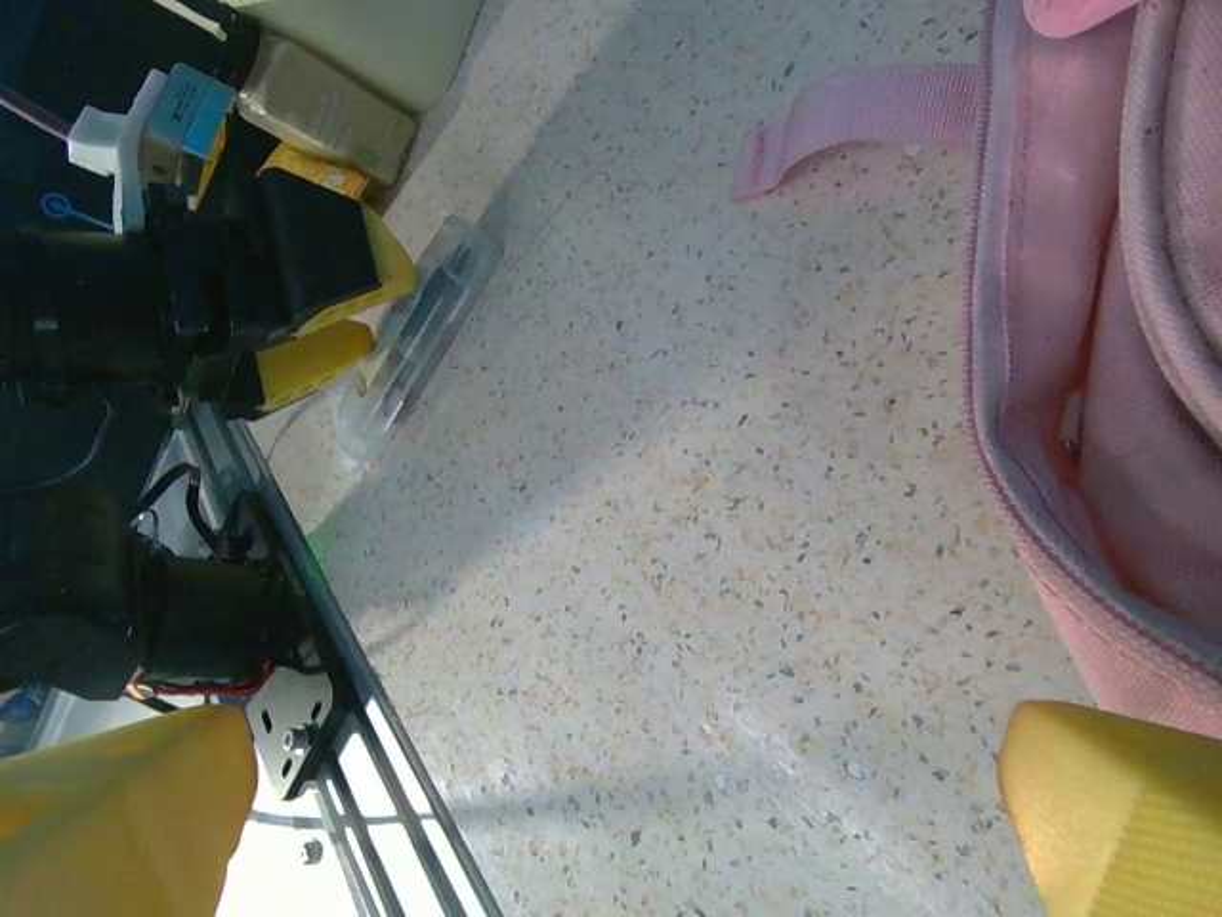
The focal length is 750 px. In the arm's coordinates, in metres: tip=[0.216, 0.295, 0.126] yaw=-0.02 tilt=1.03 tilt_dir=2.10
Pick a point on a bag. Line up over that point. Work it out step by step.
Bag: at (1089, 104)
Going straight down, the gripper lands at: (949, 742)
Offset right in the image ≈ 0.062 m
Offset up in the image ≈ 0.107 m
Image right, in the arm's axes = (cos(yaw), sin(yaw)) = (cos(-0.02), sin(-0.02)) = (1.000, -0.020)
Image up, in the arm's axes = (-sin(yaw), cos(yaw)) = (0.020, 1.000)
Move = offset right × image right + offset up × image up = 0.062 × (1.000, -0.020) + 0.107 × (0.020, 1.000) = (0.064, 0.106) m
Goal = tip + move = (0.216, 0.295) + (0.064, 0.106) = (0.280, 0.401) m
Length of the move = √(0.064² + 0.106²) = 0.124 m
Lined up to begin with (within 0.02 m)? 0.124 ≥ 0.02, so no
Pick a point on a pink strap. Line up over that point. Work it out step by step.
Pink strap: at (888, 104)
Going straight down, the gripper lands at: (949, 742)
Offset right in the image ≈ 0.017 m (measured in the arm's xy plane; from this camera angle, the point appears left of the landing spot)
Offset up in the image ≈ 0.174 m
Image right, in the arm's axes = (cos(yaw), sin(yaw)) = (cos(-0.02), sin(-0.02)) = (1.000, -0.020)
Image up, in the arm's axes = (-sin(yaw), cos(yaw)) = (0.020, 1.000)
Move = offset right × image right + offset up × image up = 0.017 × (1.000, -0.020) + 0.174 × (0.020, 1.000) = (0.020, 0.174) m
Goal = tip + move = (0.216, 0.295) + (0.020, 0.174) = (0.236, 0.469) m
Length of the move = √(0.020² + 0.174²) = 0.175 m
Lined up to begin with (within 0.02 m)? 0.175 ≥ 0.02, so no
